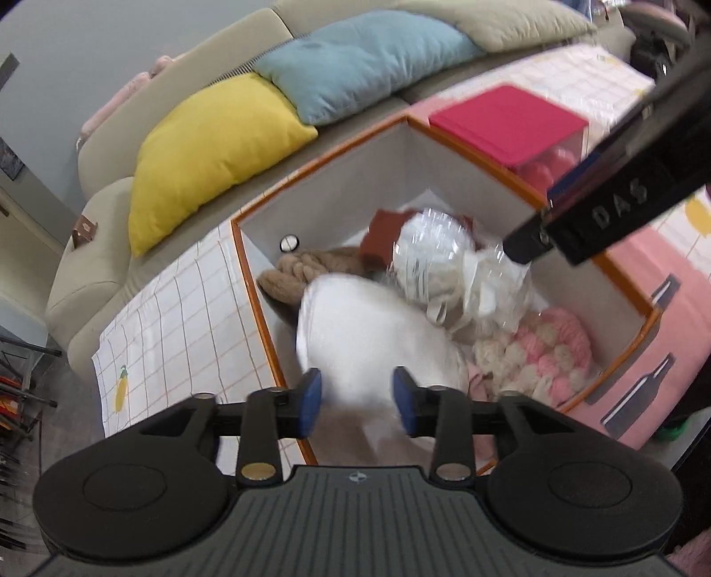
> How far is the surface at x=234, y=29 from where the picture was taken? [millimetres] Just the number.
837
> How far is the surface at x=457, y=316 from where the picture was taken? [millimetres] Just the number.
223
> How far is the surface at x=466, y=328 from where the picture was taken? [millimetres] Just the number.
231
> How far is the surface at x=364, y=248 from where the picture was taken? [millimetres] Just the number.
321
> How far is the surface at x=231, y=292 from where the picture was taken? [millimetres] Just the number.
426
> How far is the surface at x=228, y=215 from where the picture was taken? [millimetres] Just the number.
561
